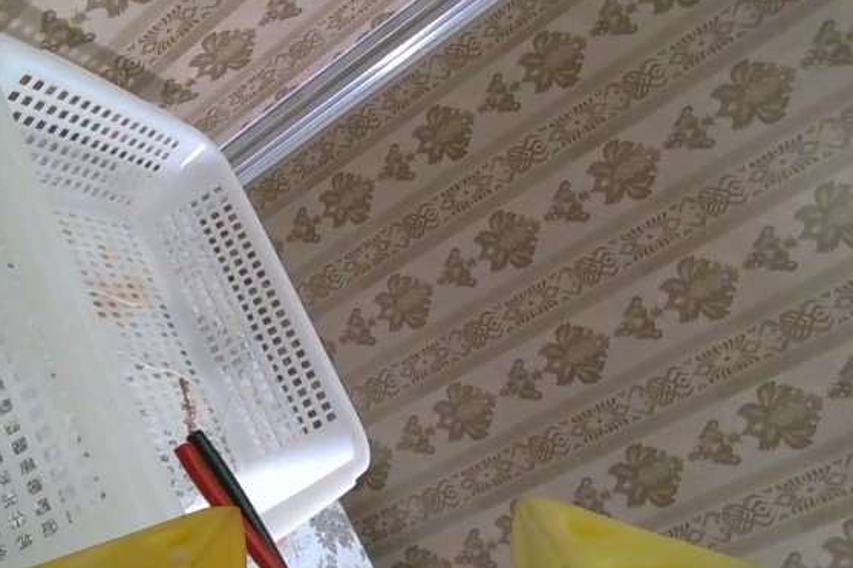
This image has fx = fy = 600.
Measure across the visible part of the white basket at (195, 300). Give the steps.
Real size ≈ 35.4 cm
Edges: (51, 54), (298, 523)
Apparent size = √((298 - 51)² + (523 - 54)²) = 530 px
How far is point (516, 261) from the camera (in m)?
0.644
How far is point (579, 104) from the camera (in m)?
0.622
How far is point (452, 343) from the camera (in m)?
0.667
